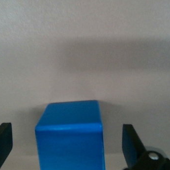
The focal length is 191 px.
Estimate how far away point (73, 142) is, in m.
0.144
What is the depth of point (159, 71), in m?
0.179
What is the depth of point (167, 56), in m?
0.177
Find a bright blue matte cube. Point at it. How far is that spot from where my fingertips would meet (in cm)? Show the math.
Where the fingertips would meet: pixel (69, 128), depth ~ 16.4 cm
Bright blue matte cube: pixel (70, 138), depth ~ 14.4 cm
Forward = object depth - fingertip depth = 14.4 - 16.4 = -2.0 cm
Right of the fingertips ~ 0.2 cm
Down from the fingertips ~ 0.0 cm
Distance = sqrt(forward**2 + right**2 + down**2) = sqrt((-2.0)**2 + 0.2**2 + 0.0**2) = 2.0 cm
